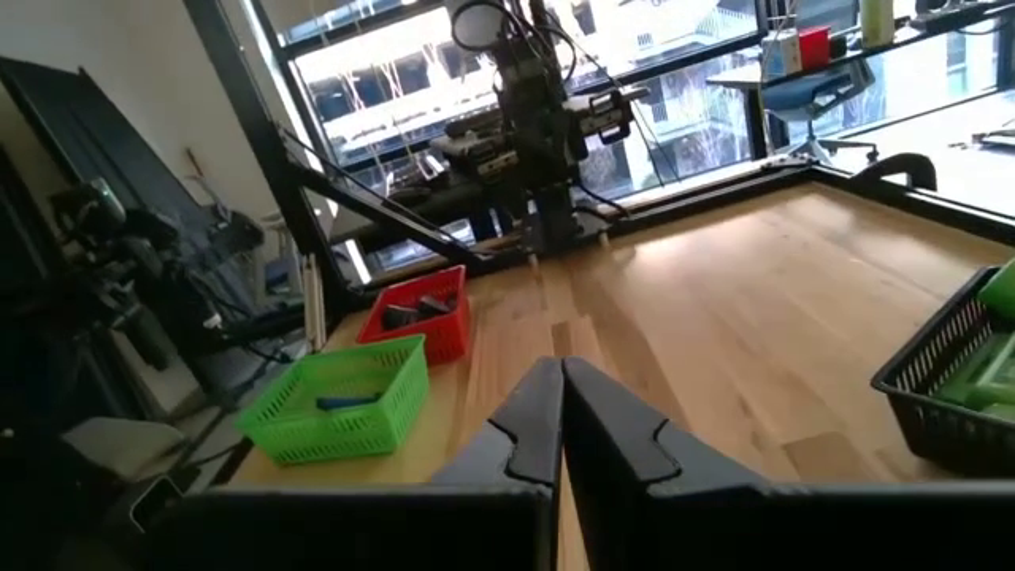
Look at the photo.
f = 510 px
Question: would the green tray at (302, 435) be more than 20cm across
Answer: nope

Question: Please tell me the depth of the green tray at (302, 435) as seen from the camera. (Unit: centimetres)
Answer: 42.9

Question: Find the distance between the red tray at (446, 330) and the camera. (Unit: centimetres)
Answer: 53.2

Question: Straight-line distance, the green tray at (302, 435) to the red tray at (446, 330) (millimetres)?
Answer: 169

